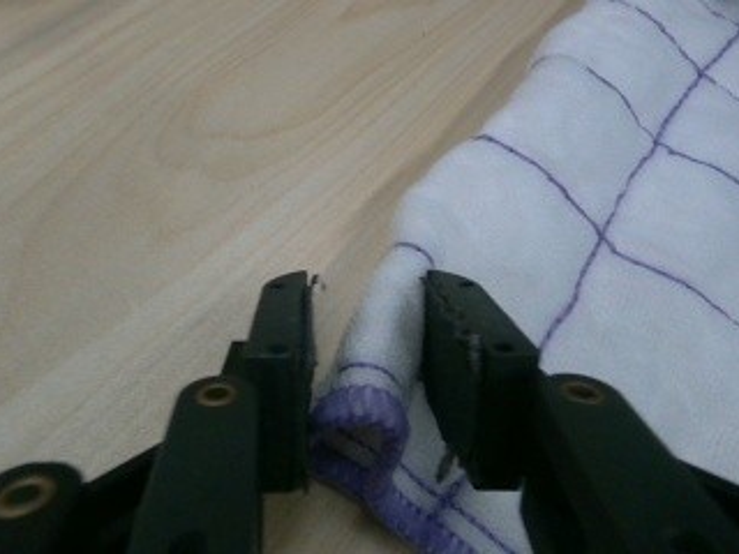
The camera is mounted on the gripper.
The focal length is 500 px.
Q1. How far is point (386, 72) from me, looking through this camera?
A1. It's roughly 16.0 cm from the lens.

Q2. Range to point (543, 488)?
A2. That's 6.9 cm.

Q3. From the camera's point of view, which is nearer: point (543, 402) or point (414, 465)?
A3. Point (543, 402) is in front.

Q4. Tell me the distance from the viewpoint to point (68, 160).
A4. The camera is 11.8 cm from point (68, 160).

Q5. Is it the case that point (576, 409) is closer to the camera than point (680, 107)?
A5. Yes

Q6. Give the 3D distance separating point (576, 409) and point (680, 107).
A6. Best guess: 14.4 cm.

